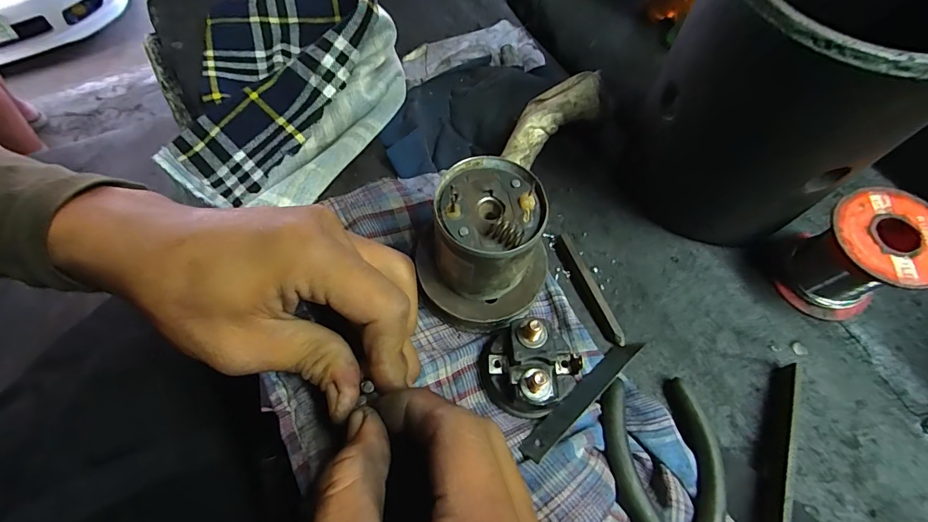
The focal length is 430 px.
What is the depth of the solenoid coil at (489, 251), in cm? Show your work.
Edges: (481, 155), (482, 326)
Physical size ≈ 8.7 cm
Size in pixels = √((482 − 481)² + (326 − 155)²) = 171 px
Distance from the camera = focal length × physical size / size in pixels = 430 × 8.7 / 171 = 21.9 cm
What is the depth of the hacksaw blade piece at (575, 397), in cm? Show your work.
Edges: (631, 344), (524, 458)
Physical size ≈ 7.9 cm
Size in pixels = √((631 − 524)² + (458 − 344)²) = 156 px
Distance from the camera = focal length × physical size / size in pixels = 430 × 7.9 / 156 = 21.8 cm
